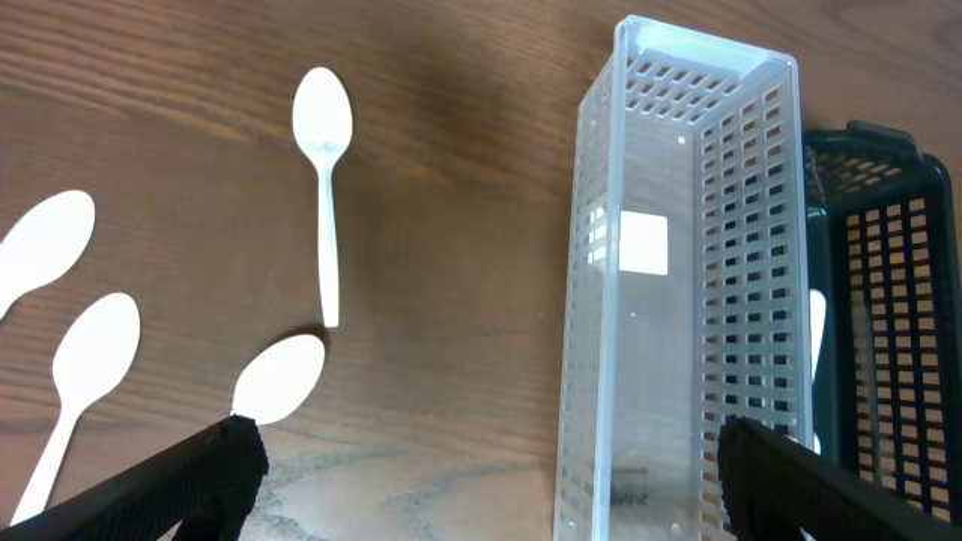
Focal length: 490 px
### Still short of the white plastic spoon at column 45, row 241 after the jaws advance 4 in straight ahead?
yes

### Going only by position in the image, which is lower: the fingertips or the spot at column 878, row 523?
the spot at column 878, row 523

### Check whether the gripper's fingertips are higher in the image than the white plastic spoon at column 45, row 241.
no

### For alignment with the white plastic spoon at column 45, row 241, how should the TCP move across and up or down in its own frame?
left by 0.255 m, then down by 0.036 m

